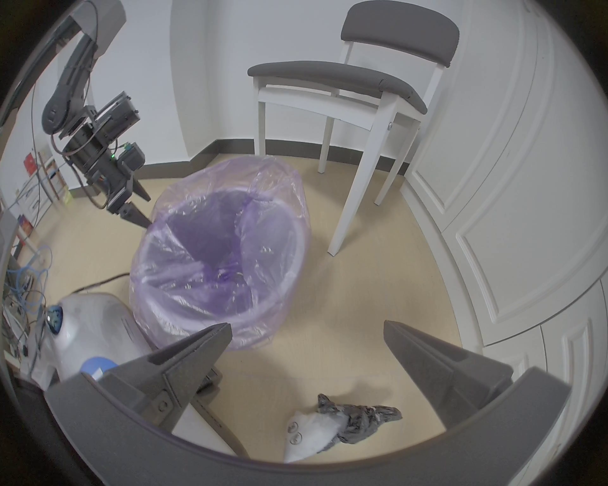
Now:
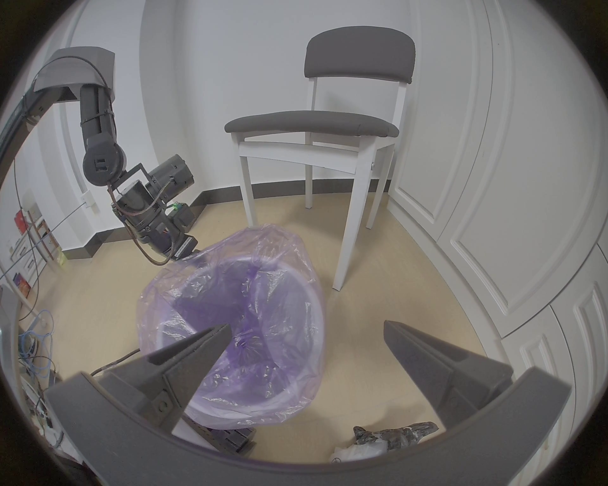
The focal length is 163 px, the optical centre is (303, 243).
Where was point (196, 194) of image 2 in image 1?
[208, 142]
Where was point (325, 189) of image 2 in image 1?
[341, 158]
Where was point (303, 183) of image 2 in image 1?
[319, 147]
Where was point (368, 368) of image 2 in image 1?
[345, 337]
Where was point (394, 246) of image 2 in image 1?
[398, 228]
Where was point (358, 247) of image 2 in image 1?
[361, 220]
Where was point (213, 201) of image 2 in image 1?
[226, 150]
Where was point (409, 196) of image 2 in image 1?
[425, 182]
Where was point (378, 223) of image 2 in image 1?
[387, 202]
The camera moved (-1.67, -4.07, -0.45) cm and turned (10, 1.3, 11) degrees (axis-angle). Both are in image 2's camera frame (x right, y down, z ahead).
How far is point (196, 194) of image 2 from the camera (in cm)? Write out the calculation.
Match in image 1: (208, 142)
Lens distortion: too large to triangulate
Depth by eye ≈ 78.7 cm
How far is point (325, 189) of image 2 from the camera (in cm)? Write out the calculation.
Match in image 1: (341, 158)
Lens distortion: too large to triangulate
Depth by eye ≈ 94.7 cm
